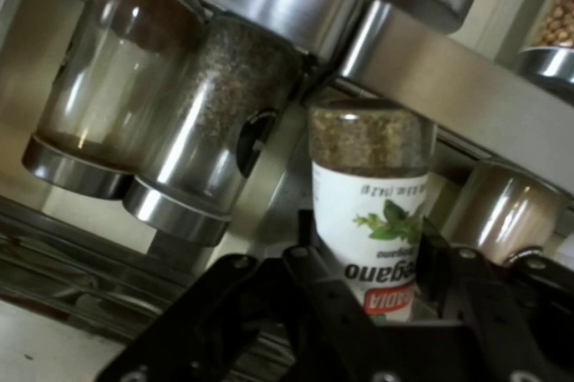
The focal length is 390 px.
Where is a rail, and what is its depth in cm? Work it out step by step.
Position in the image: (500, 109)
Edge pixels: (478, 145), (512, 73)
Apparent size = √((512 − 478)² + (145 − 73)²) = 80 px
Real size ≈ 2.4 cm
Depth = focal length × real size ÷ apparent size = 390 × 2.4 ÷ 80 = 11.7 cm
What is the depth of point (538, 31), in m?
0.180
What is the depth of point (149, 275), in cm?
19.1
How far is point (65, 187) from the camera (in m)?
0.149
